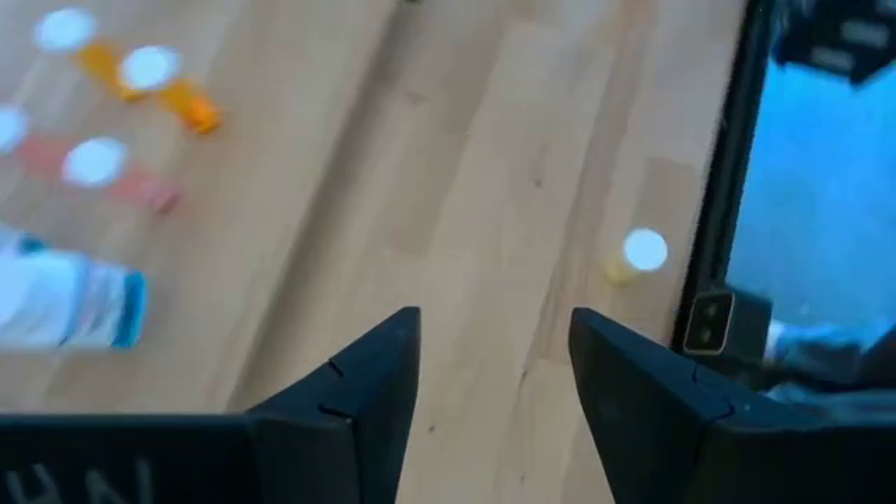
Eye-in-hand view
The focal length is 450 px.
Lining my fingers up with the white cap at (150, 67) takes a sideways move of 190 millimeters left.
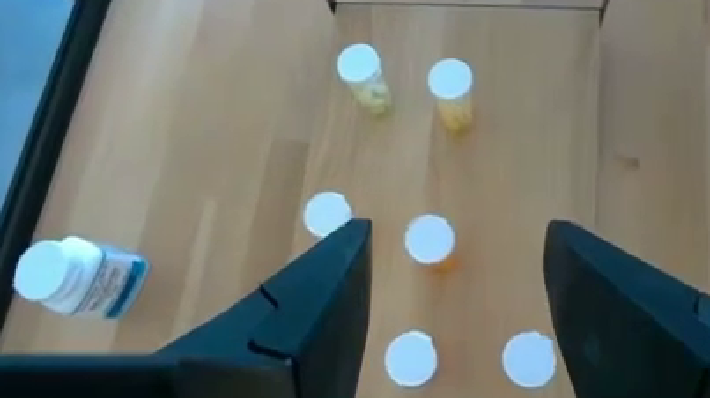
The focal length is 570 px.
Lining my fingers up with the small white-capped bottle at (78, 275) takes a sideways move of 232 millimeters left.
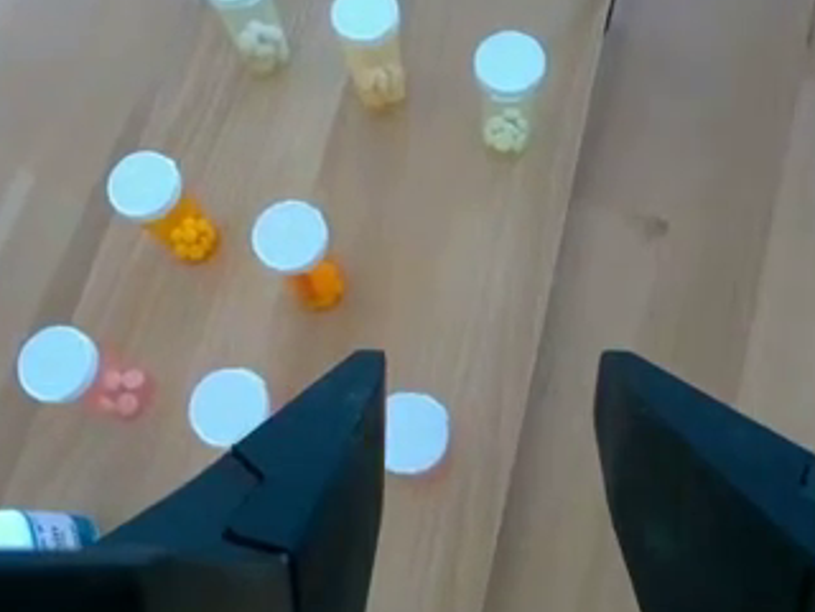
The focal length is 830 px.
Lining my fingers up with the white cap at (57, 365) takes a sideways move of 135 millimeters left.
